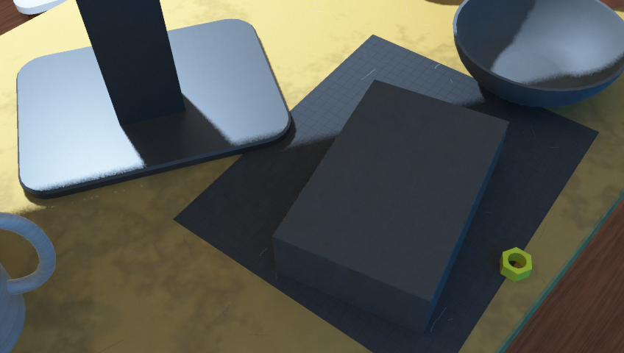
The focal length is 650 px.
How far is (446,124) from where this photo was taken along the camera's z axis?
1.572ft

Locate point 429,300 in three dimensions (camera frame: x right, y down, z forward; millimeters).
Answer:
(70, 74, 387)

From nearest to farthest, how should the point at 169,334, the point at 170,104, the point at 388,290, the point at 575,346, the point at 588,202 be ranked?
the point at 388,290
the point at 169,334
the point at 588,202
the point at 170,104
the point at 575,346

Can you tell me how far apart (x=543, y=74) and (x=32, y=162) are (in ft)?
1.432

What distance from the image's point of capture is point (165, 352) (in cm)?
41.7

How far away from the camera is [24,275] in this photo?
45.7cm

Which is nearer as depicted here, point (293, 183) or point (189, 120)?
point (293, 183)

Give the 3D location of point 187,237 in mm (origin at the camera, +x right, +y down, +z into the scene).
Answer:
(-91, 44, 475)

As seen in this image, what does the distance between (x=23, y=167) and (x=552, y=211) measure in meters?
0.407

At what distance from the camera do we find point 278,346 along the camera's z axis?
419 mm

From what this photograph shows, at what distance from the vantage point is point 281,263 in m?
0.440

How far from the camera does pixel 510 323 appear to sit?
1.396 ft

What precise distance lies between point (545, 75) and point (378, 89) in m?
0.170

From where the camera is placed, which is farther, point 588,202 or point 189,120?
point 189,120

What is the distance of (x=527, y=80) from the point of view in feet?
1.867

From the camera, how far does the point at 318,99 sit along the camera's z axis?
0.565 meters

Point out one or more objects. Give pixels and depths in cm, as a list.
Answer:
- bowl (540, 48): 59.5 cm
- monitor (144, 100): 52.3 cm
- box (391, 204): 43.3 cm
- nut (516, 257): 45.2 cm

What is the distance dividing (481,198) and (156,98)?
0.269 metres
